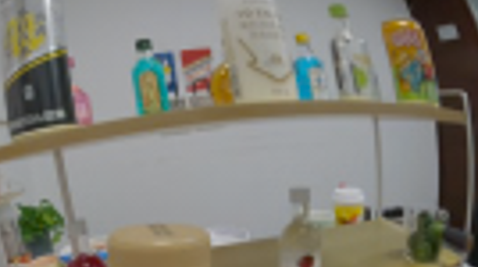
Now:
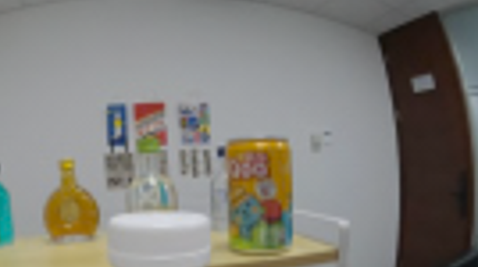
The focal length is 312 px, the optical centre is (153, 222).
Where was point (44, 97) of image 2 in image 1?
[86, 52]
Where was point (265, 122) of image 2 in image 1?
hidden
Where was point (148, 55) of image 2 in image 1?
[187, 4]
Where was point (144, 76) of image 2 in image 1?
[186, 24]
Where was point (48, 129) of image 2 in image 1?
[94, 82]
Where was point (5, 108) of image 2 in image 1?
hidden
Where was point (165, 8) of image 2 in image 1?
out of view
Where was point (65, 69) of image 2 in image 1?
[105, 23]
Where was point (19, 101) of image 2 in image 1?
hidden
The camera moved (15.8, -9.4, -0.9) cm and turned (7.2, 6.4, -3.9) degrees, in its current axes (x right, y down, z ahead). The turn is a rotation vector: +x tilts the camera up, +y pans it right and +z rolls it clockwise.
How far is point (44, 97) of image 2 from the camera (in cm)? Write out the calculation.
Match in image 1: (86, 52)
Lens distortion: too large to triangulate
Estimated depth: about 192.7 cm
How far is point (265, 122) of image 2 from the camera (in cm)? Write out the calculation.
Match in image 1: hidden, so can't triangulate
Estimated depth: about 207.6 cm
